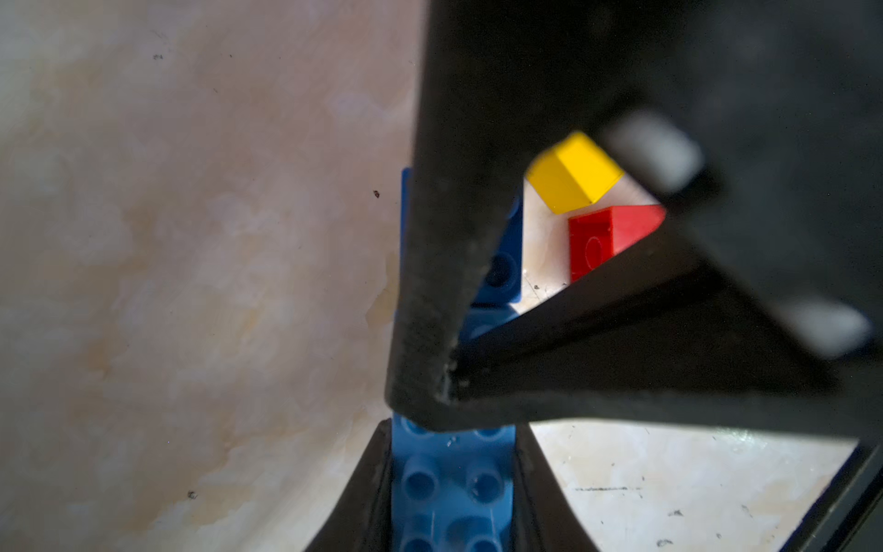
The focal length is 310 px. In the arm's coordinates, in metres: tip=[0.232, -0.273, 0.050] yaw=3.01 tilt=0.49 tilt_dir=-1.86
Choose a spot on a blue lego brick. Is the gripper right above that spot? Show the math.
Blue lego brick: at (451, 482)
Where the gripper would land: (445, 439)
Gap right in the image ≈ -0.001 m
Gap up in the image ≈ 0.000 m
Image right, in the arm's axes = (cos(yaw), sin(yaw)) = (cos(3.01), sin(3.01)) = (-0.991, 0.131)
Image up, in the arm's axes = (-sin(yaw), cos(yaw)) = (-0.131, -0.991)
Move = gap right * image right + gap up * image up = -0.001 * (-0.991, 0.131) + 0.000 * (-0.131, -0.991) = (0.001, 0.000) m
Target = tip + move = (0.232, -0.273) + (0.001, 0.000) = (0.233, -0.273) m
Distance to move = sqrt(0.001^2 + 0.000^2) = 0.001 m
Lined up (within 0.02 m)? 0.001 < 0.02, so yes
